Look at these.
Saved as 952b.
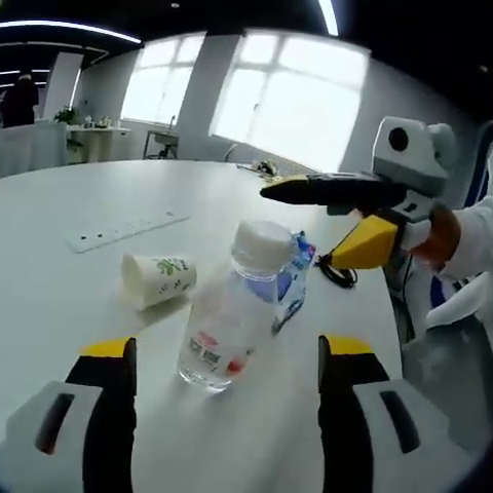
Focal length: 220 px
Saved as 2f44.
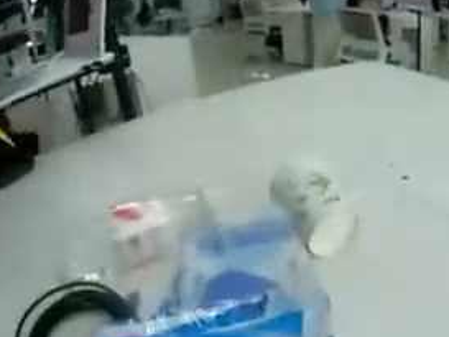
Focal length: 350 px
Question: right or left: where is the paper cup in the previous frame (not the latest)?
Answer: left

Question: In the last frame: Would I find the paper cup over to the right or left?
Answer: right

